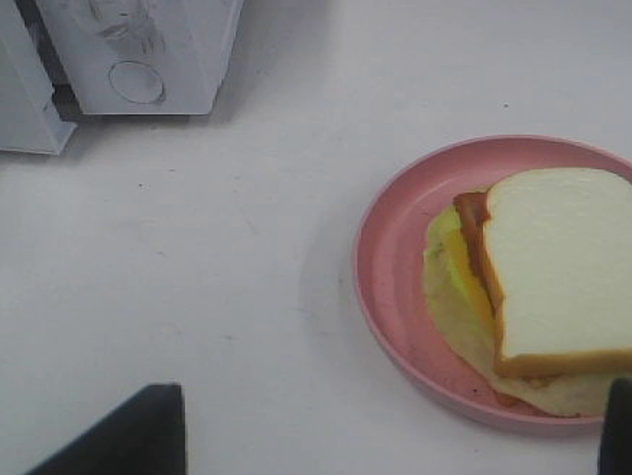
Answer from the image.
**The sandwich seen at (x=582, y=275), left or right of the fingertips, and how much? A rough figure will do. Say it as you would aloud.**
Ten centimetres to the right.

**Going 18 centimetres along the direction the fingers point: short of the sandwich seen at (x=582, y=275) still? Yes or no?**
Yes.

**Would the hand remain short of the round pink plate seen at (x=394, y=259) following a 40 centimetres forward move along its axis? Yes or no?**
No.

